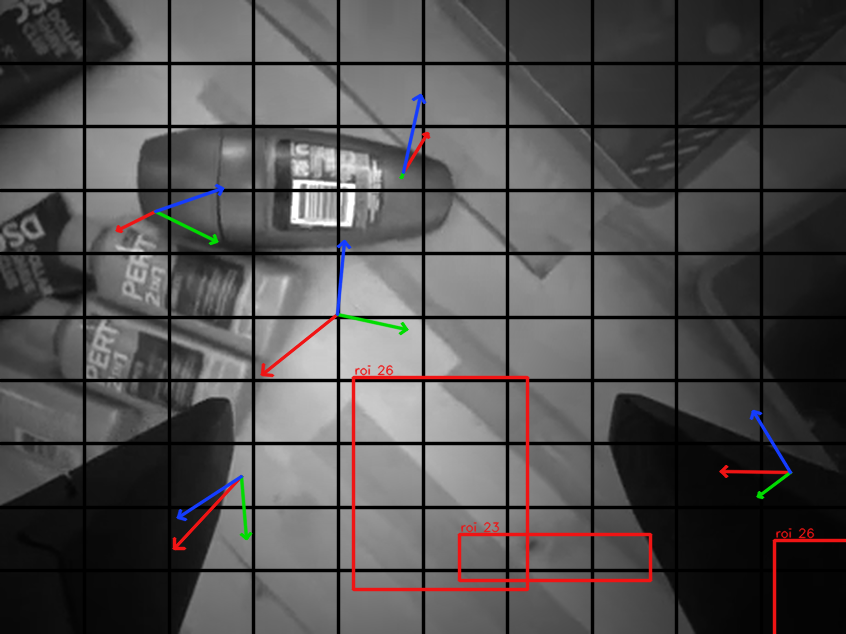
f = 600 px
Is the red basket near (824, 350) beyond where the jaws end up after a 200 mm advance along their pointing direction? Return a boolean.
False
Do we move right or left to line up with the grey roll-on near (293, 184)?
Left.
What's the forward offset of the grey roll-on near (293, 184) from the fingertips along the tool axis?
~117 mm.
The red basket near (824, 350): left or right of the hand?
Right.
